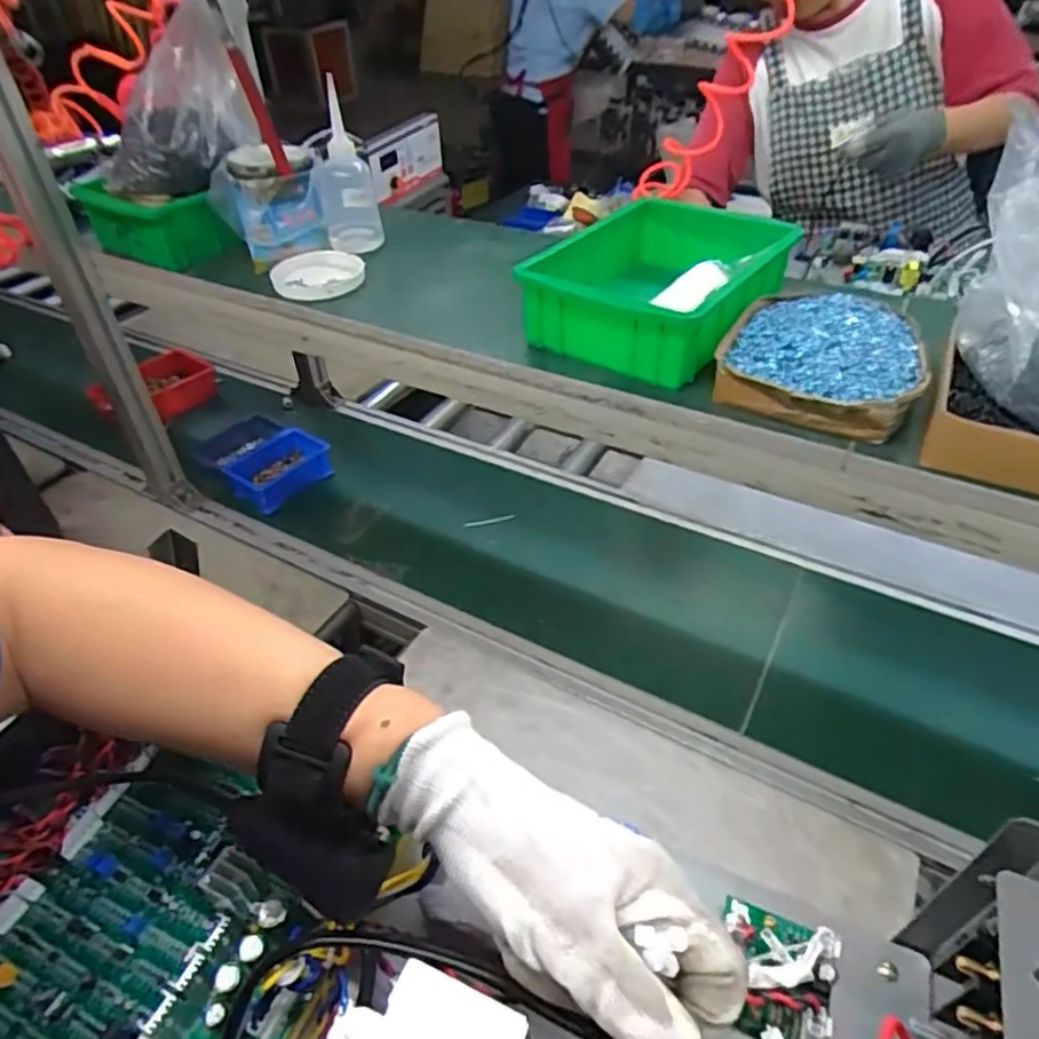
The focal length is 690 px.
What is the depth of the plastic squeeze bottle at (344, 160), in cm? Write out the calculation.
Edges: (326, 75), (364, 254)
Physical size ≈ 21.5 cm
Apparent size = √((364 − 326)² + (254 − 75)²) = 183 px
Depth = focal length × physical size / apparent size = 690 × 21.5 / 183 = 81.1 cm
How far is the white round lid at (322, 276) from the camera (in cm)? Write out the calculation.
Edges: (270, 281), (365, 265)
Physical size ≈ 11.2 cm
Apparent size = √((365 − 270)² + (281 − 265)²) = 96 px
Depth = focal length × physical size / apparent size = 690 × 11.2 / 96 = 80.5 cm
